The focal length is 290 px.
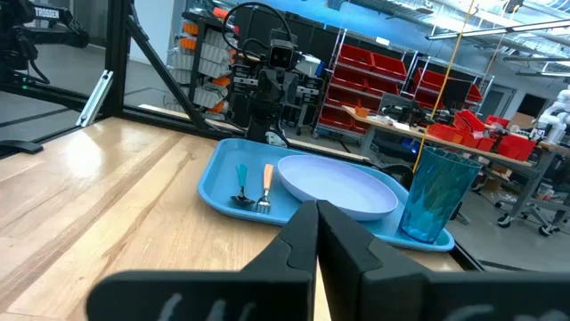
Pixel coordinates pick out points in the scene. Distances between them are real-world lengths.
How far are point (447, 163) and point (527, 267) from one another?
256.3 cm

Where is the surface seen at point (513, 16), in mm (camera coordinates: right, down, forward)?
(3259, -2079, 4051)

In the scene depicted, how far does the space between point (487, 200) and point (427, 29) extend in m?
2.943

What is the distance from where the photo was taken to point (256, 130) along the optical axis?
731 mm

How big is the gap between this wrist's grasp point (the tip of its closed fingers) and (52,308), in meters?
0.255

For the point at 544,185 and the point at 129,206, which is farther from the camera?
the point at 544,185

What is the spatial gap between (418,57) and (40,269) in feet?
15.940

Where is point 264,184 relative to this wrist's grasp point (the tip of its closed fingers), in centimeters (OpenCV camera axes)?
(-5.2, 2.3, 42.8)

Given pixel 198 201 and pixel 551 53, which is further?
pixel 551 53

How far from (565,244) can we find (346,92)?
2.871 meters

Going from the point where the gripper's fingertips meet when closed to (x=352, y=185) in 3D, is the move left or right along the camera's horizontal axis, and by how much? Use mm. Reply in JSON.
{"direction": "right", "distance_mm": 137}

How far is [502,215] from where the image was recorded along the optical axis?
10.534 ft

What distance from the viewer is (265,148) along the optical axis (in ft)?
2.308

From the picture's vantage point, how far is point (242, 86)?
56.4 cm

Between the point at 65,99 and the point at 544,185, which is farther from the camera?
the point at 544,185

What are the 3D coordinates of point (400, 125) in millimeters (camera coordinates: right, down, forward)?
(1040, -331, 2599)

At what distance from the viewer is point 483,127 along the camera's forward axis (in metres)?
2.500

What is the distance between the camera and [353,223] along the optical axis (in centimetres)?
8.2

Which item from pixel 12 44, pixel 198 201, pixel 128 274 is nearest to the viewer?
pixel 128 274

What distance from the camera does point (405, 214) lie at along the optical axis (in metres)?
0.499

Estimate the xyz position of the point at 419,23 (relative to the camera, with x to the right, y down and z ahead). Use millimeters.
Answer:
(2223, -2291, 4711)

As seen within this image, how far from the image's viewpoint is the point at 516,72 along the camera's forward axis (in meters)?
4.648

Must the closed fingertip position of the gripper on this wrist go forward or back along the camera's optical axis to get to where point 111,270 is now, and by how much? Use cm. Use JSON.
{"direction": "forward", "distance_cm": 16.9}

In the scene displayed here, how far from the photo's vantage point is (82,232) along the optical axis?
314mm

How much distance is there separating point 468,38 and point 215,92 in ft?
14.443

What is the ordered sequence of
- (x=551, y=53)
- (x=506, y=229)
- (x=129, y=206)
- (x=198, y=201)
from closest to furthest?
1. (x=129, y=206)
2. (x=198, y=201)
3. (x=506, y=229)
4. (x=551, y=53)

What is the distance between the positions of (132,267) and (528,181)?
356.0 cm
